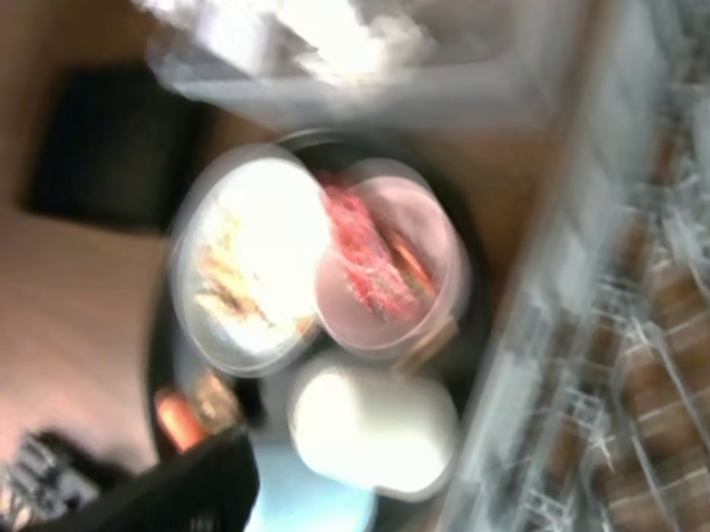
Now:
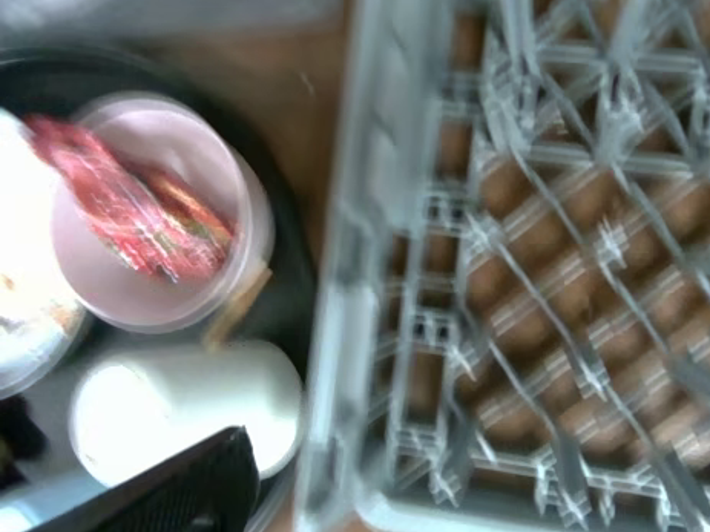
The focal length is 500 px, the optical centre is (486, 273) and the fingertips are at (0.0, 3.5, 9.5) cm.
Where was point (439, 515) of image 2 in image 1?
out of view
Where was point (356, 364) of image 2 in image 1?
[510, 424]
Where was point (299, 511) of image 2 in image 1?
out of view
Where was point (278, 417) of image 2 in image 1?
[434, 452]
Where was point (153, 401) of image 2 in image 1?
[350, 409]
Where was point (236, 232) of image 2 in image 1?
[439, 291]
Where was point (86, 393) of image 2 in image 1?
[306, 390]
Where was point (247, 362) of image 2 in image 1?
[422, 399]
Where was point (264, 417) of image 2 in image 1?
[424, 448]
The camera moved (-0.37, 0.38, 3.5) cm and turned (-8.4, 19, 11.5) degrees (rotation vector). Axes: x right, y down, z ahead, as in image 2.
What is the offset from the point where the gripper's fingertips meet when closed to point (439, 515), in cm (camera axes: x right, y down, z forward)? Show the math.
Same point in image 1: out of view, so can't triangulate
Depth: about 26.8 cm
Right of the camera = (x - centre x) * depth / focal length = (439 - 486) * 26.8 / 500 = -2.5 cm
Down from the camera = (y - centre y) * depth / focal length = (515 - 273) * 26.8 / 500 = 13.0 cm
From the fingertips = (right, down, depth) - fingertips = (-2.5, 13.0, 26.8) - (0.0, 3.5, 9.5) = (-2.5, 9.5, 17.3) cm
Between the fingers? no
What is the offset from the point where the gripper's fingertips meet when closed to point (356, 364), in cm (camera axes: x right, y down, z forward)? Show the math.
Same point in image 1: (510, 424)
Lens distortion: small
With the camera's turn undone = (510, 424) rotated by (8.4, -19, -11.5) degrees = (366, 359)
Parallax in x = 366 - 356 = 10 px
Pixels from centre = 366 - 486 = -120 px
Depth = (focal length * move right - pixels from centre * move ahead) / parallax = (500 * (-0.37) - (-120) * 3.5) / 10 = (-185 - (-420)) / 10 = 235 / 10 = 23.5 cm
Right of the camera = (x - centre x) * depth / focal length = (356 - 486) * 23.5 / 500 = -6.1 cm
Down from the camera = (y - centre y) * depth / focal length = (364 - 273) * 23.5 / 500 = 4.3 cm
From the fingertips = (right, down, depth) - fingertips = (-6.1, 4.3, 23.5) - (0.0, 3.5, 9.5) = (-6.1, 0.8, 14.0) cm
Between the fingers? no
